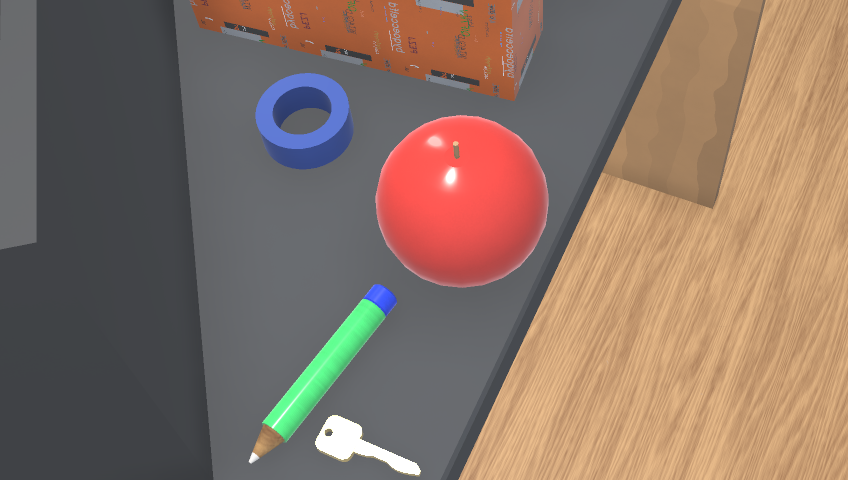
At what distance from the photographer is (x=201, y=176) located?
0.624m

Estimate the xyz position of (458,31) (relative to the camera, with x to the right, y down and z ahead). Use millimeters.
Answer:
(18, -108, 597)

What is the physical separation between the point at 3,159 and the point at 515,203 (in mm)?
236

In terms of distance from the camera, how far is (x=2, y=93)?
14.86 inches

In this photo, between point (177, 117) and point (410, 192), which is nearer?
point (410, 192)

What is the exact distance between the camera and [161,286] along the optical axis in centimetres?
50.6

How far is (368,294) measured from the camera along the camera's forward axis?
0.564m

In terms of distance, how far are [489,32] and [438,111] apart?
0.204 feet

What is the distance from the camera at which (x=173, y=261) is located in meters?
0.542

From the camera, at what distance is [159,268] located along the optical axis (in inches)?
20.04

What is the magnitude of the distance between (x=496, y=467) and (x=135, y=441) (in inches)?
31.90

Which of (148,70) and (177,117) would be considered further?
(177,117)

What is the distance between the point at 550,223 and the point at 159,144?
199mm

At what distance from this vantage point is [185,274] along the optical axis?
56.5 centimetres

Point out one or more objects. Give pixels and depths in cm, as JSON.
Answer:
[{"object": "marker", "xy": [324, 370], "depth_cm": 54.4}, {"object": "key", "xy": [353, 443], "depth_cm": 53.5}]

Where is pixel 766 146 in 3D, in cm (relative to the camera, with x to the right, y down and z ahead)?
(42.4, -11.6, 142.9)

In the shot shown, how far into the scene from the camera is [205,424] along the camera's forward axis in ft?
1.779

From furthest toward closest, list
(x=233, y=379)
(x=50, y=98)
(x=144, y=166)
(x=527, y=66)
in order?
(x=527, y=66), (x=233, y=379), (x=144, y=166), (x=50, y=98)
